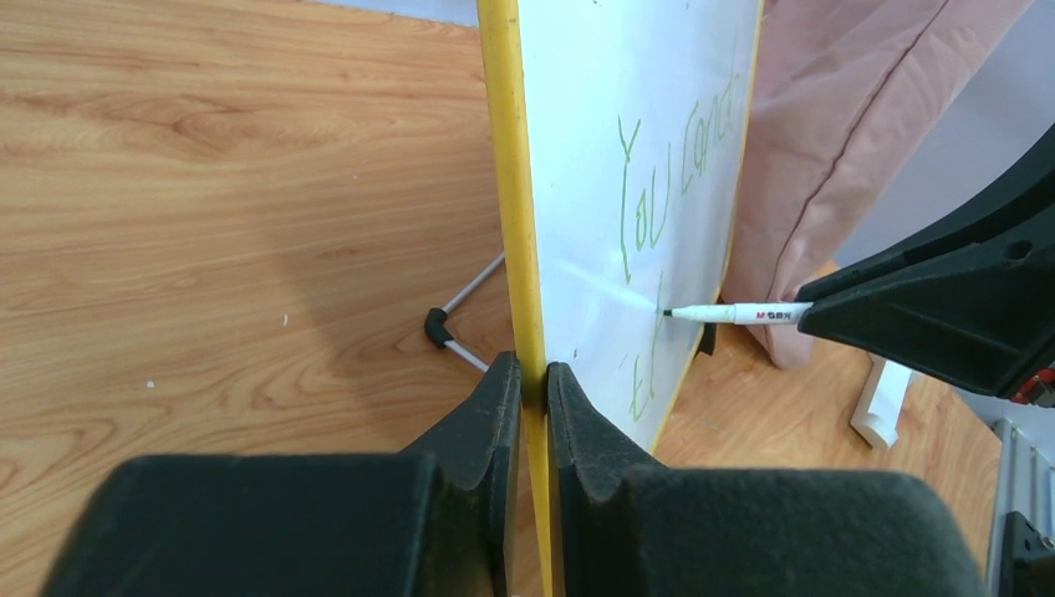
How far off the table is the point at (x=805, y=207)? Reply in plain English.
Measured up from the table, the point at (x=805, y=207) is at 11.9 centimetres.
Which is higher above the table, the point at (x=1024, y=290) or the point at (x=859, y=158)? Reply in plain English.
The one that's higher is the point at (x=1024, y=290).
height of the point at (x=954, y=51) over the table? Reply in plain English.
Measured up from the table, the point at (x=954, y=51) is at 24.2 centimetres.
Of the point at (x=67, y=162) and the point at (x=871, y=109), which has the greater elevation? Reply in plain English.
Of the point at (x=67, y=162) and the point at (x=871, y=109), the point at (x=871, y=109) is higher.
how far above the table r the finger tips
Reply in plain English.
The fingertips are 13.4 centimetres off the table.
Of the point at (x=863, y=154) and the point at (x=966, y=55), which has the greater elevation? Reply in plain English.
The one that's higher is the point at (x=966, y=55).
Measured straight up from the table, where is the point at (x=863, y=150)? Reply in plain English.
The point at (x=863, y=150) is 17.1 centimetres above the table.
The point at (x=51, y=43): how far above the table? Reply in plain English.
Relative to the table, the height of the point at (x=51, y=43) is 0.0 centimetres.
